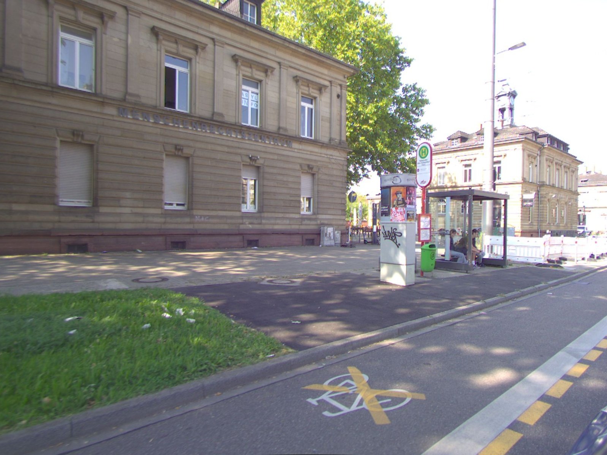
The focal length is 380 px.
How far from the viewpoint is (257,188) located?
17.9 meters

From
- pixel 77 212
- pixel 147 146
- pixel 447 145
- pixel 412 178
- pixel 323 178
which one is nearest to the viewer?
pixel 412 178

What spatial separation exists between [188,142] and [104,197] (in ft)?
12.4

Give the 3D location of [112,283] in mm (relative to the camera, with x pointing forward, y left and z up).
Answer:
(7994, 4013, -1119)

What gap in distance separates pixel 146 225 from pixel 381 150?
18266mm

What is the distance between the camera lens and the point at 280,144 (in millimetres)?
18233

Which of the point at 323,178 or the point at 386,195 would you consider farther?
the point at 323,178

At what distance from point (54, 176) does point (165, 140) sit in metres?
3.94

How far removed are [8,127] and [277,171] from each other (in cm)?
1013

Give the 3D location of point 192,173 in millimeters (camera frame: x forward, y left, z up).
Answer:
(15510, 4527, 2112)

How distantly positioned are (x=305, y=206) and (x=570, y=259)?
40.3 ft

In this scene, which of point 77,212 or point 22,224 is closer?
point 22,224

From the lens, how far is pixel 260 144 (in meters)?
17.5

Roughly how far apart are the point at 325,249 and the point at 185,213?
20.5 ft

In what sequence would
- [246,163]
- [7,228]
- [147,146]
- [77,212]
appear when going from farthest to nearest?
[246,163] > [147,146] > [77,212] > [7,228]

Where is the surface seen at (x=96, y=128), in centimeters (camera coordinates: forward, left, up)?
(1321, 719, 332)

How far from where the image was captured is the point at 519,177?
3923cm

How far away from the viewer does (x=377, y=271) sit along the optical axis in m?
10.8

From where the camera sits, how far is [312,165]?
762 inches

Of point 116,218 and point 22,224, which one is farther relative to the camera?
point 116,218

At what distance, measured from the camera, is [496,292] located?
8.15 m

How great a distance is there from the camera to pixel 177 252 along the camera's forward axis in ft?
45.2

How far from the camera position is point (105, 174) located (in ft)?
44.0
